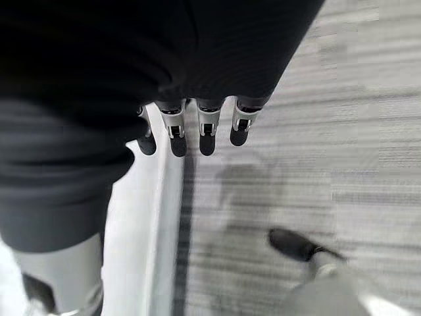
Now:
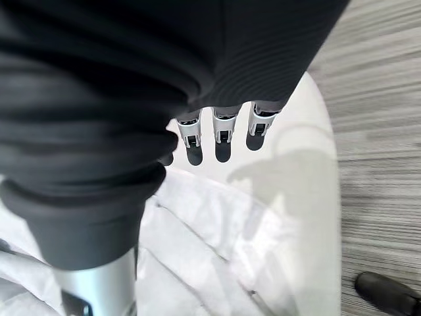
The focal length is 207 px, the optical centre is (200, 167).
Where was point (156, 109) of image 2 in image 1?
on the gripper
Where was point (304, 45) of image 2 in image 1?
on the gripper
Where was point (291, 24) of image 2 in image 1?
on the gripper
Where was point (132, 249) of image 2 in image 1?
on the gripper
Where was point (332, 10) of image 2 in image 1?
on the gripper
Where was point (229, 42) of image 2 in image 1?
on the gripper
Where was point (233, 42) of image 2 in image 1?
on the gripper
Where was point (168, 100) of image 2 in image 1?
on the gripper
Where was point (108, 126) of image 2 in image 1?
on the gripper
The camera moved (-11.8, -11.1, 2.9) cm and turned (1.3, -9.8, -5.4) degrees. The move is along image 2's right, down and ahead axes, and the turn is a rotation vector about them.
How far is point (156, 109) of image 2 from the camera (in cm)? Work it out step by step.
In image 1: it moves with the camera, so can't triangulate
Estimated depth ≈ 5.9 cm
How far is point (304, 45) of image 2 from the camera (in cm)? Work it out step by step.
In image 1: it moves with the camera, so can't triangulate
Estimated depth ≈ 6.8 cm
